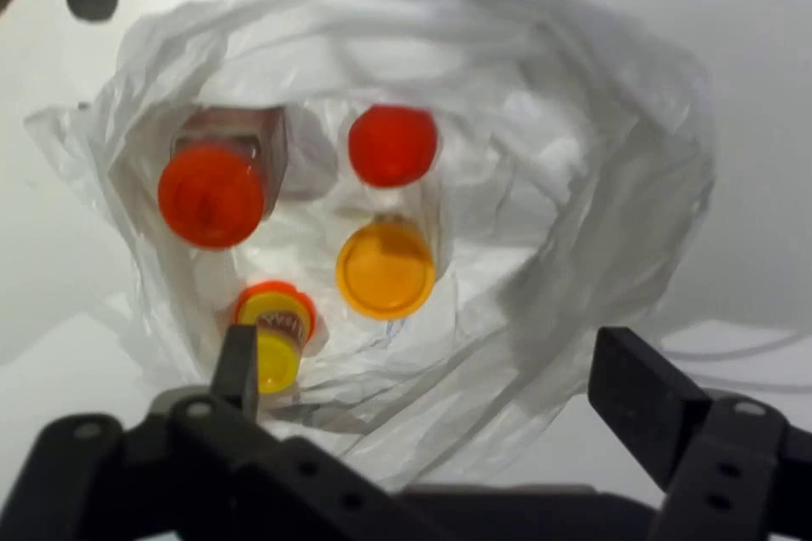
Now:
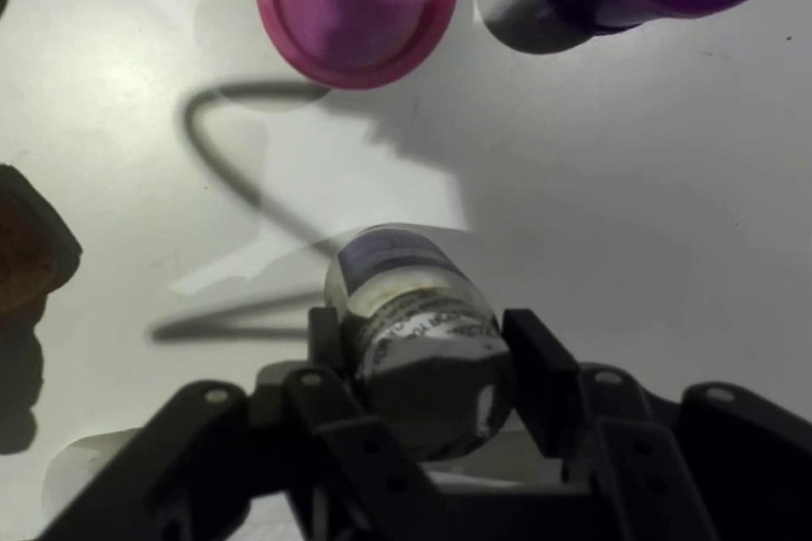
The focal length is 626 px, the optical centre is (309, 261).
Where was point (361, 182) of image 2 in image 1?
out of view
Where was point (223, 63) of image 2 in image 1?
out of view
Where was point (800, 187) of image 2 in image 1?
out of view
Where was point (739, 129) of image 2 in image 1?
out of view
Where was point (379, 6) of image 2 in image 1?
out of view
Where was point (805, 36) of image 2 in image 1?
out of view
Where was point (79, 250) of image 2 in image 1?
out of view
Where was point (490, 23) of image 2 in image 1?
out of view
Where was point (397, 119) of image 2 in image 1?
out of view
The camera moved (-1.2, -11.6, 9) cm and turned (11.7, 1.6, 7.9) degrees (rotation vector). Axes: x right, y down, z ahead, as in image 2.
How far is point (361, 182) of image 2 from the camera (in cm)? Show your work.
Same point in image 1: out of view, so can't triangulate
Depth by eye ≈ 22.6 cm
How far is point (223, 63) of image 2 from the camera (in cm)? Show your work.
Same point in image 1: out of view, so can't triangulate
Depth by eye ≈ 21.4 cm
